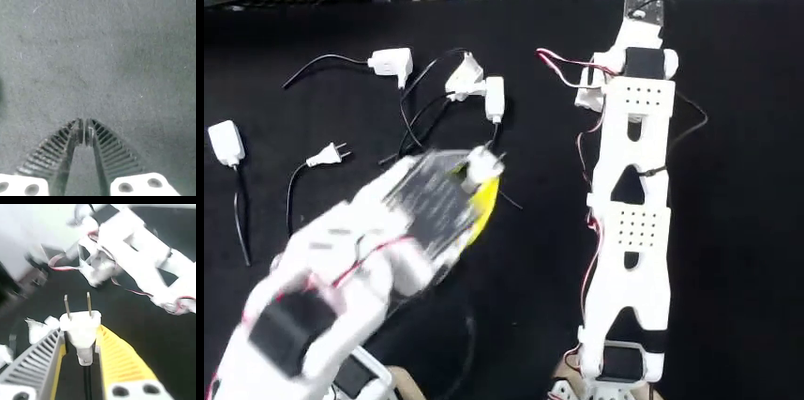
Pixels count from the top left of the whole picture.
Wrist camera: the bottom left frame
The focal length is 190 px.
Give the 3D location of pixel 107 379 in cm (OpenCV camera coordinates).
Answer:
(0.4, 3.5, 8.5)

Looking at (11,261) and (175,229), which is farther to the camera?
(11,261)

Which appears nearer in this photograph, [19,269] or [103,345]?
[103,345]

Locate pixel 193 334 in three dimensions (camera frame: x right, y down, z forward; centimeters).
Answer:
(17.1, 6.0, 35.7)

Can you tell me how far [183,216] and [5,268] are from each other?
1.39m

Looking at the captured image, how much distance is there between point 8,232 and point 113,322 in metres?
1.46

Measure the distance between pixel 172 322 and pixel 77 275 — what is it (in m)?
0.30

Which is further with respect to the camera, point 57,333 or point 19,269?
point 19,269

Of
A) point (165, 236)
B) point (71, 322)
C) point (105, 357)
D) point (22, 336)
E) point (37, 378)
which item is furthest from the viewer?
point (165, 236)

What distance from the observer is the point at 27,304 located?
1.710 feet

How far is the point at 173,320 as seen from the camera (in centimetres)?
38.7

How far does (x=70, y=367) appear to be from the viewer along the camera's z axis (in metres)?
0.36

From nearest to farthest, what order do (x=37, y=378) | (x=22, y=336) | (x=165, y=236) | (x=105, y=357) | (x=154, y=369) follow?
(x=37, y=378) → (x=105, y=357) → (x=154, y=369) → (x=22, y=336) → (x=165, y=236)

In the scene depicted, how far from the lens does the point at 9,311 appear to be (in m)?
0.52

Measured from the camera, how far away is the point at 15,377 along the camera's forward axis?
7.9 centimetres

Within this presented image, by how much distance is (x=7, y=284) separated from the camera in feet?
5.12

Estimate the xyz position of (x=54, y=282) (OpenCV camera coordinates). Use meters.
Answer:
(-0.134, -0.061, 0.565)

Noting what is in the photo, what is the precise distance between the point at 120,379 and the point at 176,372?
0.27 meters

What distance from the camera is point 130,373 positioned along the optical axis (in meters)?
0.09

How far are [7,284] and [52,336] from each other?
163.7cm

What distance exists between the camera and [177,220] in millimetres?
622

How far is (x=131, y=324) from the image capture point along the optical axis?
400mm

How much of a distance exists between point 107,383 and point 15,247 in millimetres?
1735
